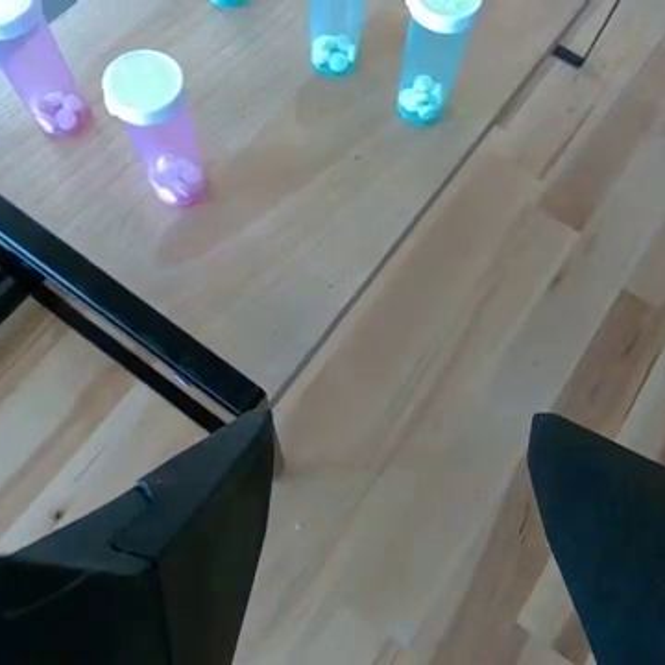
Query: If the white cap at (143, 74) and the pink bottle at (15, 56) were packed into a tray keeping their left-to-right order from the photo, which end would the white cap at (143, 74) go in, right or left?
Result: right
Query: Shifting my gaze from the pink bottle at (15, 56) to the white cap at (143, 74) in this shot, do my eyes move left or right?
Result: right
